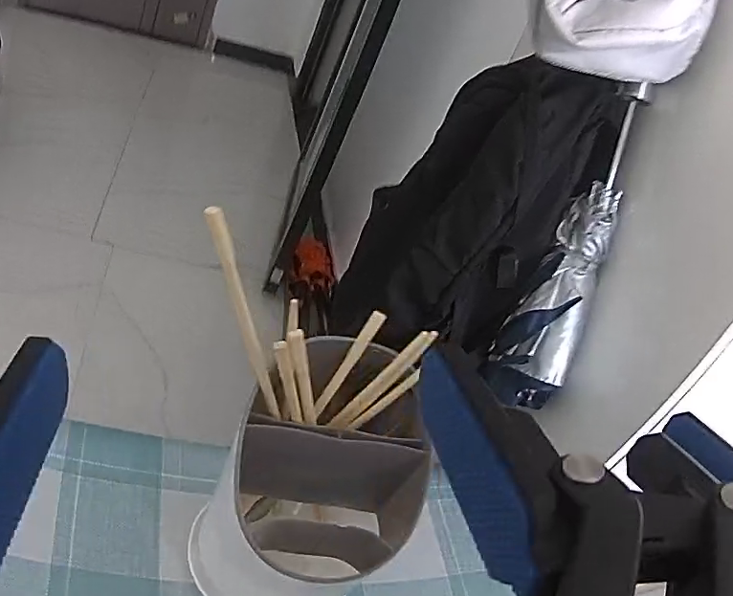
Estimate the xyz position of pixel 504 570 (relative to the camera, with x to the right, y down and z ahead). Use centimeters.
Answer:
(2.1, 3.9, 7.6)

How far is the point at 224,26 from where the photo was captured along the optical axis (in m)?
2.20

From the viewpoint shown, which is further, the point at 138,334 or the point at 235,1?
the point at 235,1

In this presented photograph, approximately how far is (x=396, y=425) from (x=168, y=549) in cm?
17.5

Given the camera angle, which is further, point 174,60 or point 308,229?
point 174,60

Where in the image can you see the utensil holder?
(321,517)

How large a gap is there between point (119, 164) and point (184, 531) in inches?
48.95

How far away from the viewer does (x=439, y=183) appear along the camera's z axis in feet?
2.22

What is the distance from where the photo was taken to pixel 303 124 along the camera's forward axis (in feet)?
6.39

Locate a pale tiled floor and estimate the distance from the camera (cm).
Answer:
(66, 163), 128.7 cm

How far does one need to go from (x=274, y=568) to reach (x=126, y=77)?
6.278 feet

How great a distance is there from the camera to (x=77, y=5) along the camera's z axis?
6.533 ft

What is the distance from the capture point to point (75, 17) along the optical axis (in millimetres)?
2014

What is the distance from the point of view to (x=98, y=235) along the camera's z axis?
3.804ft

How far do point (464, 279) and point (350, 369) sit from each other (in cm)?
25.6

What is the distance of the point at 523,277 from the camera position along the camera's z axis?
55.6 cm

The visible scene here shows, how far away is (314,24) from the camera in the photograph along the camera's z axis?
7.352 feet

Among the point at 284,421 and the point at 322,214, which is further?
the point at 322,214

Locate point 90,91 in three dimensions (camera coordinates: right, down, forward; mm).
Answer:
(-850, -637, 1610)
